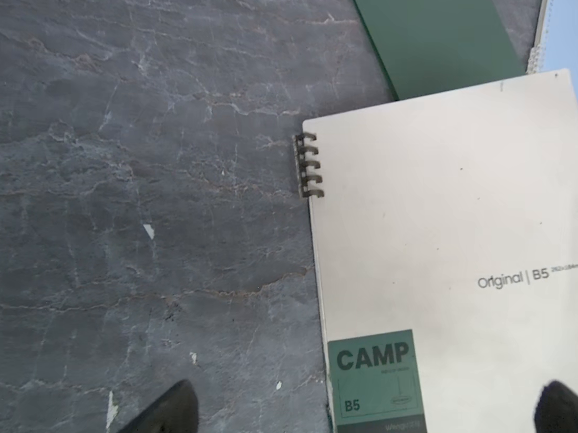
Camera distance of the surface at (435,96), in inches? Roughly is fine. I'd estimate 9 inches.
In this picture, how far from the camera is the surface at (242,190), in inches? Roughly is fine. It's about 10 inches away.
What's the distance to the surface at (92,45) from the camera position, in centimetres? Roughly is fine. 24 centimetres, roughly.
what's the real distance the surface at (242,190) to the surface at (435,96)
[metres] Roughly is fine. Roughly 0.15 metres in a straight line.
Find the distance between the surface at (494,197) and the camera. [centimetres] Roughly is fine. Roughly 21 centimetres from the viewpoint.
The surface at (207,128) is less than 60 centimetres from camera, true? yes
